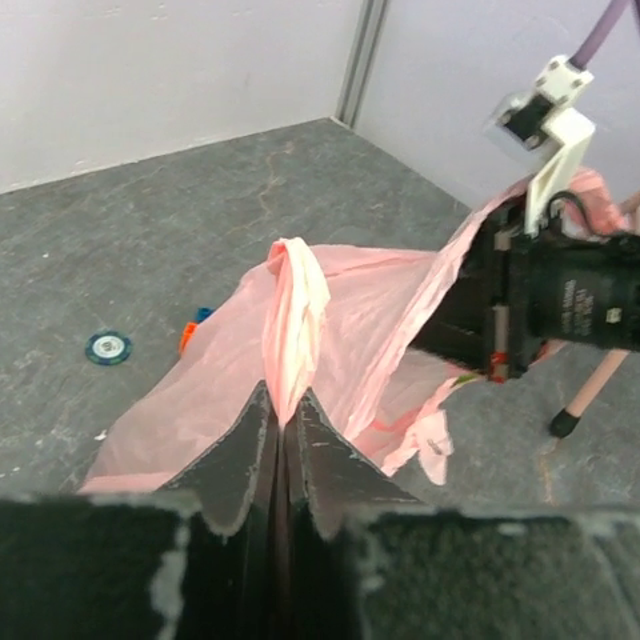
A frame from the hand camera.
Pick the plastic bag located at 323,314 as your reference: is the poker chip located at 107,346 to the left or to the right in the frame?
=> left
To get the plastic bag located at 323,314 over to the poker chip, would it have to move closer to the camera or farther from the camera?
=> farther
